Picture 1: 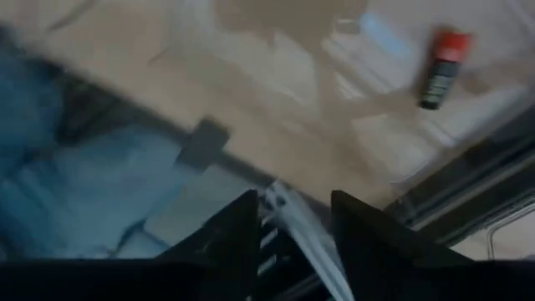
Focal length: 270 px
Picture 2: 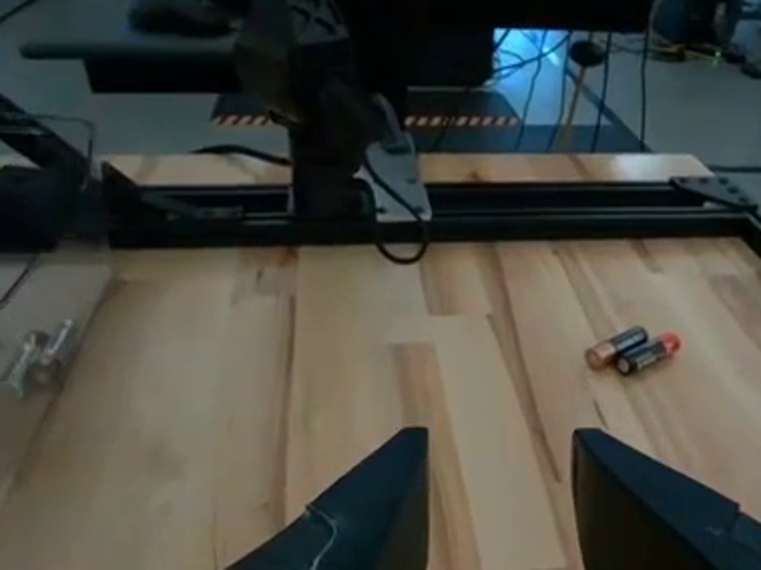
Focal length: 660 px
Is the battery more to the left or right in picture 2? Right.
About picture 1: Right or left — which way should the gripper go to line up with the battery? Right.
